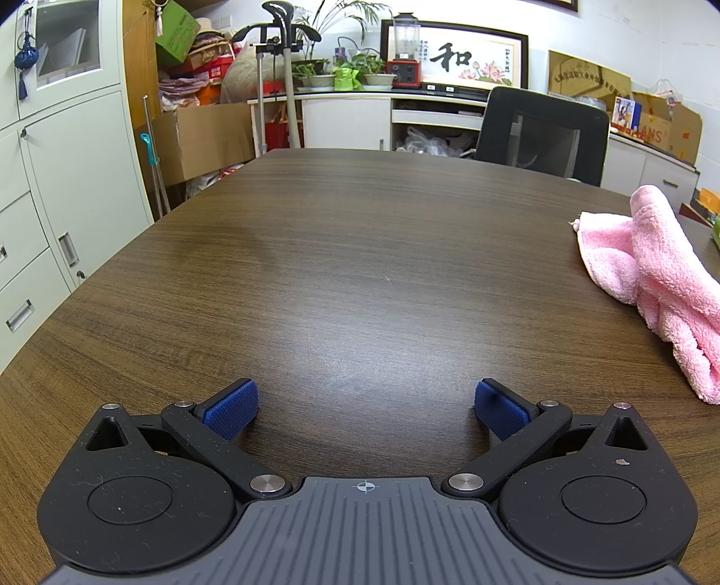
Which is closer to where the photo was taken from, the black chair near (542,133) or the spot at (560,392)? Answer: the spot at (560,392)
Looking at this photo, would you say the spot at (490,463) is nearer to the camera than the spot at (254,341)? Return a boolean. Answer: true
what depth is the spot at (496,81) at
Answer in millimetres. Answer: 1468 mm
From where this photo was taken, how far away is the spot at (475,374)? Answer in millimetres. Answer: 164 mm
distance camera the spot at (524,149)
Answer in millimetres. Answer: 946 mm
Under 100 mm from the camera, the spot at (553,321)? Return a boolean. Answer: false
